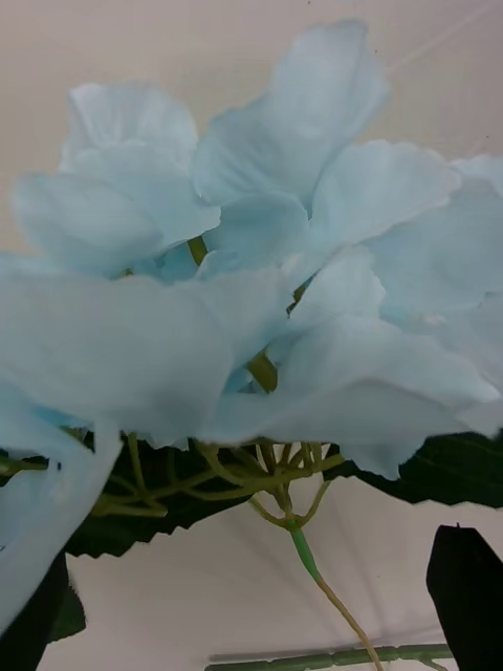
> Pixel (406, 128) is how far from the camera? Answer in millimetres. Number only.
118
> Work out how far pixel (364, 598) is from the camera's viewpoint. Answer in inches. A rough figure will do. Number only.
8
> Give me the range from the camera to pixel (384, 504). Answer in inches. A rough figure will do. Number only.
7
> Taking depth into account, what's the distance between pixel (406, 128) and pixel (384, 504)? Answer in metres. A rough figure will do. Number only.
0.14
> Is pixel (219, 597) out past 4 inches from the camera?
yep
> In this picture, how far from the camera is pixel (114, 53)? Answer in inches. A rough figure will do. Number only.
4
